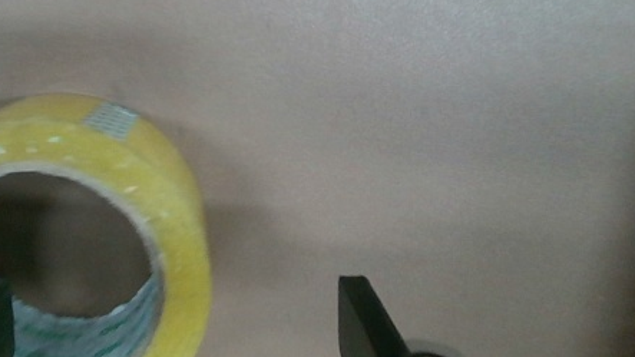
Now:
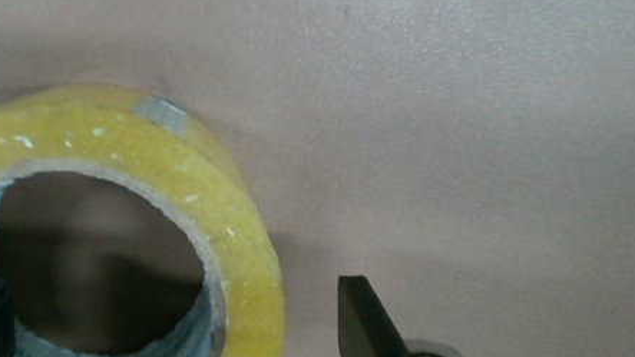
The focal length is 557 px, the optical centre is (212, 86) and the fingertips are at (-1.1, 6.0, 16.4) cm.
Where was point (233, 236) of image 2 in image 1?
[166, 217]
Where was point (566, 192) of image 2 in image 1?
[463, 165]
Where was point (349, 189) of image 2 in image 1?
[278, 173]
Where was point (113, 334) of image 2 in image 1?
[87, 299]
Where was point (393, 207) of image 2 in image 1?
[317, 185]
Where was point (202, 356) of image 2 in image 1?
[150, 312]
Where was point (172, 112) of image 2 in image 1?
[122, 117]
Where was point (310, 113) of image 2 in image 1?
[242, 111]
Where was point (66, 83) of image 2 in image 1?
[34, 95]
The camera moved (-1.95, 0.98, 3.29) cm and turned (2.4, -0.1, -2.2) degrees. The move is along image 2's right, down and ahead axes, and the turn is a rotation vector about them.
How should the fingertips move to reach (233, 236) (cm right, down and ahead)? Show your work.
Match in image 1: (166, 217)
Lens distortion: small
Corrected for the turn = (166, 217) rotated by (-2.4, 0.1, 2.2) degrees = (161, 240)
Disparity in x = 161 − 233 = -72 px
Pixels from centre = 161 − 212 = -51 px
Depth = (focal length × move right − pixels from centre × move ahead) ÷ disparity = (557 × (-1.95) − (-51) × 3.29) ÷ (-72) = (-1086.15 − (-167.79)) ÷ (-72) = -918.36 ÷ (-72) = 12.8 cm
Right of the camera = (x − centre x) × depth ÷ focal length = (233 − 212) × 12.8 ÷ 557 = 0.5 cm
Down from the camera = (y − centre y) × depth ÷ focal length = (236 − 86) × 12.8 ÷ 557 = 3.4 cm
Offset = (right, down, depth) − fingertips = (0.5, 3.4, 12.8) − (-1.1, 6.0, 16.4) = (1.6, -2.6, -3.6) cm
Between the fingers? no
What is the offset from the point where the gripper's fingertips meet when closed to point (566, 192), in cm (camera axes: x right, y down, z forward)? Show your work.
Match in image 1: (463, 165)
Lens distortion: small
Corrected for the turn = (463, 165) rotated by (-2.4, 0.1, 2.2) degrees = (462, 199)
Disparity in x = 462 − 566 = -104 px
Pixels from centre = 462 − 212 = 250 px
Depth = (focal length × move right − pixels from centre × move ahead) ÷ disparity = (557 × (-1.95) − 250 × 3.29) ÷ (-104) = (-1086.15 − 822.5) ÷ (-104) = -1908.65 ÷ (-104) = 18.4 cm
Right of the camera = (x − centre x) × depth ÷ focal length = (566 − 212) × 18.4 ÷ 557 = 11.7 cm
Down from the camera = (y − centre y) × depth ÷ focal length = (192 − 86) × 18.4 ÷ 557 = 3.5 cm
Offset = (right, down, depth) − fingertips = (11.7, 3.5, 18.4) − (-1.1, 6.0, 16.4) = (12.8, -2.5, 2.0) cm
Between the fingers? no
